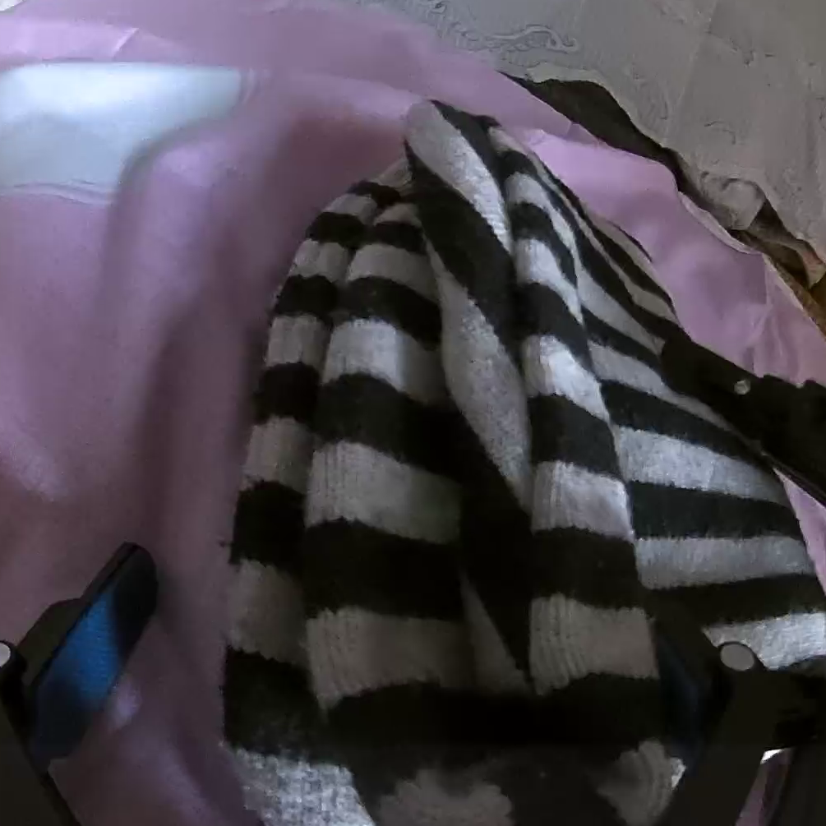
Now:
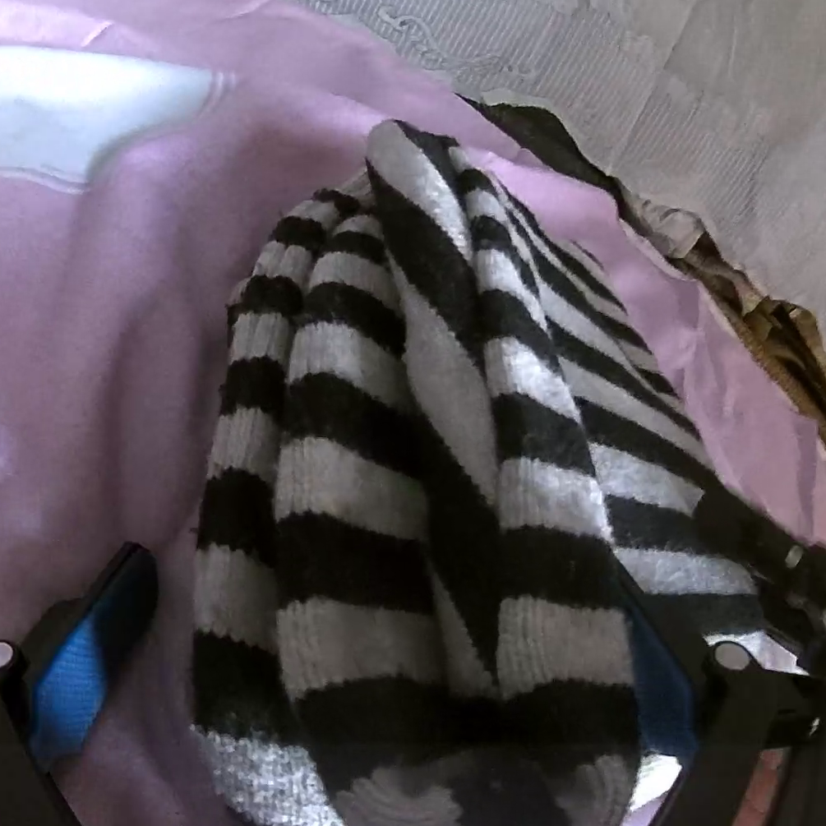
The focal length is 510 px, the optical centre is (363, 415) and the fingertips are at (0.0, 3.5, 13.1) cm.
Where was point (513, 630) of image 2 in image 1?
[545, 628]
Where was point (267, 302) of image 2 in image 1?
[302, 304]
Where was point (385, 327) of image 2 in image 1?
[421, 320]
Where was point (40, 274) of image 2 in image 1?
[75, 290]
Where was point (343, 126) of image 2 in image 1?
[382, 115]
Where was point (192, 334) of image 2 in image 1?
[236, 343]
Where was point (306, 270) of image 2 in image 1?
[342, 267]
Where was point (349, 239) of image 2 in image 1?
[387, 230]
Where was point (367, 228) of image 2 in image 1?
[405, 216]
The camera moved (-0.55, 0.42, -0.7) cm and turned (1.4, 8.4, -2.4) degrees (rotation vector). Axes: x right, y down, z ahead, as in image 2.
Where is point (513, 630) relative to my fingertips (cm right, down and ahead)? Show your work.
Same point in image 1: (545, 628)
Lens distortion: too large to triangulate
Estimated depth ≈ 7.1 cm
Right of the camera ≈ 2.3 cm
Down from the camera ≈ 3.3 cm
From the fingertips = (right, down, depth) - fingertips = (2.3, 3.3, 7.1) - (0.0, 3.5, 13.1) = (2.3, -0.2, -6.0) cm
Would the fingertips close on that exact spot? no
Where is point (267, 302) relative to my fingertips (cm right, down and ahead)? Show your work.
Same point in image 1: (302, 304)
Lens distortion: too large to triangulate
Estimated depth ≈ 11.9 cm
Right of the camera = (x - centre x) · depth / focal length = (267 - 363) · 11.9 / 510 = -2.2 cm
Down from the camera = (y - centre y) · depth / focal length = (302 - 415) · 11.9 / 510 = -2.6 cm
From the fingertips = (right, down, depth) - fingertips = (-2.2, -2.6, 11.9) - (0.0, 3.5, 13.1) = (-2.2, -6.1, -1.2) cm
Would the fingertips close on that exact spot? no
